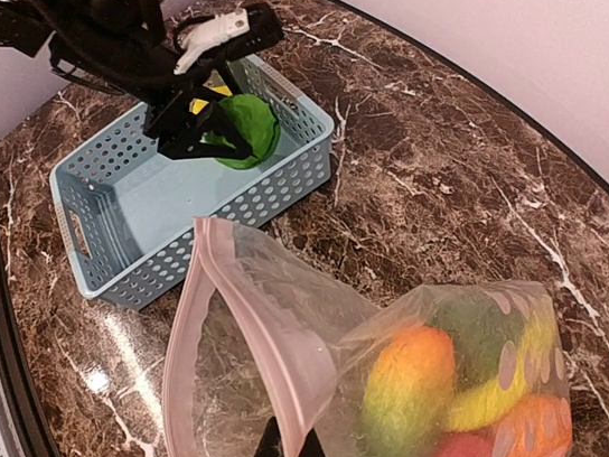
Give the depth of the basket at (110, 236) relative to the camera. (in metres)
0.429 m
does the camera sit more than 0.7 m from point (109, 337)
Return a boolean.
False
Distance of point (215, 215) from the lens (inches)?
13.7 in
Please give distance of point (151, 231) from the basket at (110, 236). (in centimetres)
5.7 cm
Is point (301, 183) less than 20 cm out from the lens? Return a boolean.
False
